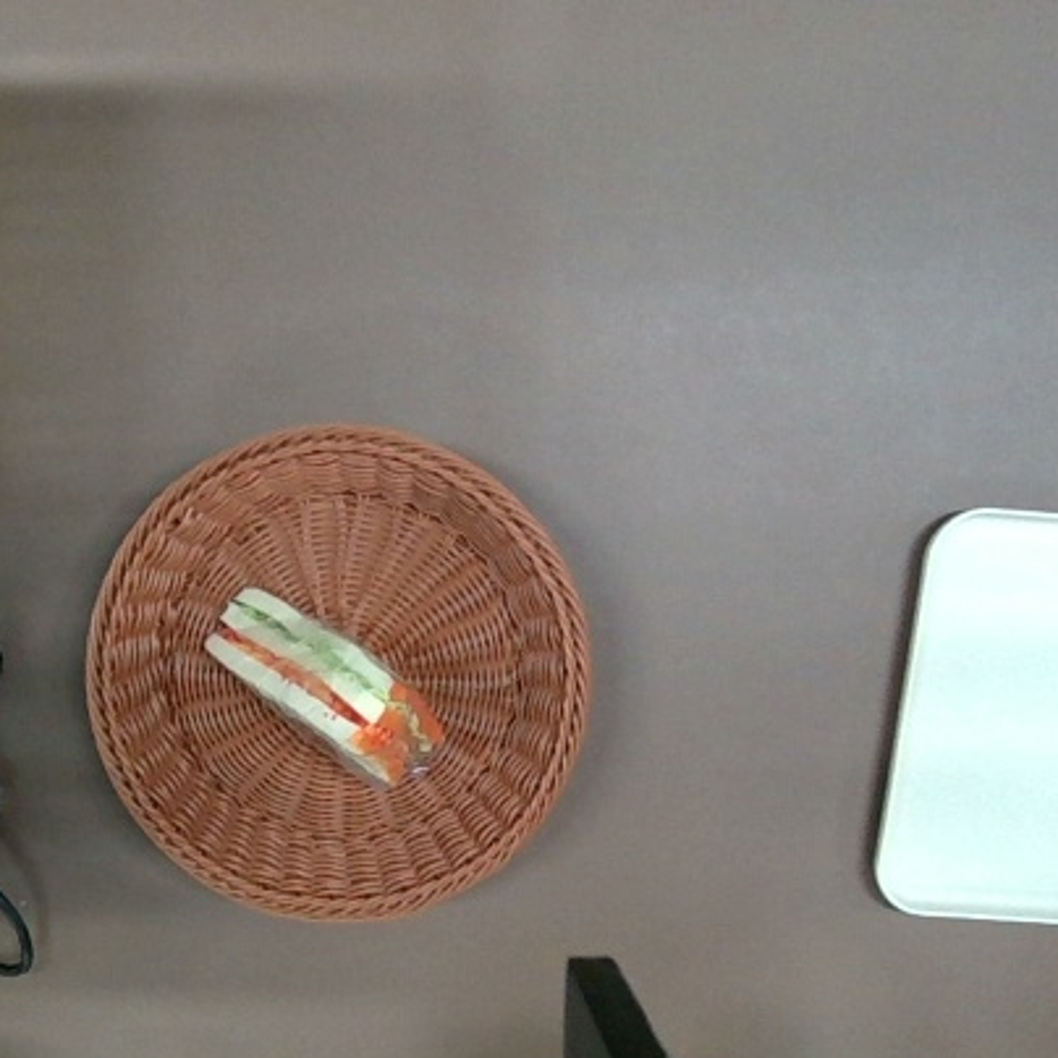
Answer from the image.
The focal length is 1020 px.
how big is the sandwich lengthwise
(in inches) close to 5.8 in
Could you tell me the width of the sandwich in inches? About 2.0 in across.
Work out how far the sandwich is from the camera's viewpoint. (in inches) Roughly 21.2 in.
The basket width in inches? About 11.5 in across.
Work out how far the basket is from the camera's viewpoint. (in inches) Somewhere near 24.0 in.
